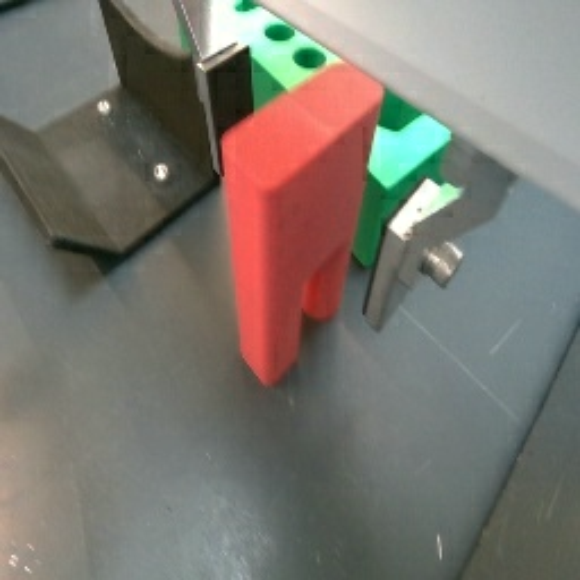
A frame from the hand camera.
**Question:** Which object, point <250, 275> or point <123, 322>, has more distance to the camera?
**Answer:** Point <123, 322>.

**Question:** Of point <227, 75> and point <356, 356>, which is a longer way from the camera?
**Answer:** Point <356, 356>.

**Question:** Compute the depth of point <16, 118> in camera coordinates. (Unit: inches)
**Answer:** Approximately 10.7in.

**Question:** What's the straight distance from point <123, 322> over to point <16, 118> in inches?
**Answer:** Approximately 7.1in.

